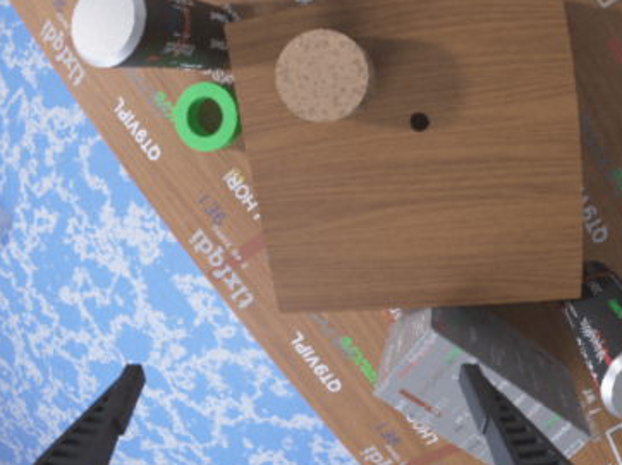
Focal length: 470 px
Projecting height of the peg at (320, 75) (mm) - 30 mm
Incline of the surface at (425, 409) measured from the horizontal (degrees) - 0 degrees
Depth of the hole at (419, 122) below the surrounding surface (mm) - 17 mm
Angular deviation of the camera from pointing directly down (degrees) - 22 degrees
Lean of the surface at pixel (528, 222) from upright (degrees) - 90 degrees
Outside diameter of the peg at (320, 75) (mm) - 50 mm
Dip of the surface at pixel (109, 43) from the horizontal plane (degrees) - 0 degrees
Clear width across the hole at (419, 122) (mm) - 12 mm
